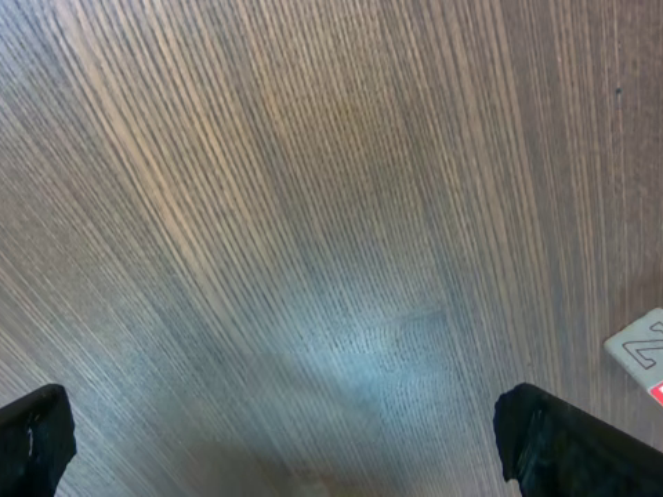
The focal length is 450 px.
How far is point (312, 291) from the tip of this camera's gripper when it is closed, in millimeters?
99

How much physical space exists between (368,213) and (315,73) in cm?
5.6

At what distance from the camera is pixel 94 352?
19.4cm

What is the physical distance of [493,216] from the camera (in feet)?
0.607

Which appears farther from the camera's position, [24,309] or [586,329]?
[586,329]

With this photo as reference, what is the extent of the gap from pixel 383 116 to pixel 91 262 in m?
0.126

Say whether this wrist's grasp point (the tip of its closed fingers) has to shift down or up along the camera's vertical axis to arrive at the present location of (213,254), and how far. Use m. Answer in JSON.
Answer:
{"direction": "up", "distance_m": 0.031}

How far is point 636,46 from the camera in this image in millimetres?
158

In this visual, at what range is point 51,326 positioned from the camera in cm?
18.5

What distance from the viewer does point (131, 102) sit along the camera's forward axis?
14.5 cm

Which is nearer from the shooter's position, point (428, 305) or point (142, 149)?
point (142, 149)

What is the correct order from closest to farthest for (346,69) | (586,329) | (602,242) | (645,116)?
(346,69), (645,116), (602,242), (586,329)

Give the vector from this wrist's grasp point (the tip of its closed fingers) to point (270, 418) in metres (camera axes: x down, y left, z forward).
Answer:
(0.054, 0.023, 0.134)

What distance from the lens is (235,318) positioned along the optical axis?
19.4 centimetres

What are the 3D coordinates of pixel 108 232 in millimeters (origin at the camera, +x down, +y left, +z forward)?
(-6, 87, 167)

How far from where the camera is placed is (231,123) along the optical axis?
0.503 feet

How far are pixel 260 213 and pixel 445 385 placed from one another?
0.132 metres

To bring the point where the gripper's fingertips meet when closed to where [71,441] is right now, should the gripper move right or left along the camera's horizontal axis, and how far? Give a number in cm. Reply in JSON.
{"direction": "left", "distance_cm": 4.7}

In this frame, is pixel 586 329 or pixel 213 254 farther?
pixel 586 329

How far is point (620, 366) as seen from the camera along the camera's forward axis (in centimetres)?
23.7

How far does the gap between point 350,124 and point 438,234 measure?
5.9 centimetres

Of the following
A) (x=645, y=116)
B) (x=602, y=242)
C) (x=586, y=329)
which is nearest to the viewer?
(x=645, y=116)

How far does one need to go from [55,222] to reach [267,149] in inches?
3.38

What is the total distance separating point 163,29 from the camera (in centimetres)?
13.6

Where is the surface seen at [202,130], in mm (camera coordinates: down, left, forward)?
(-41, 45, 153)

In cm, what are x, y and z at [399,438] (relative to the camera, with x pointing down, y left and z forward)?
(10.3, -3.7, 24.7)

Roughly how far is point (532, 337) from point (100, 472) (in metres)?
0.237
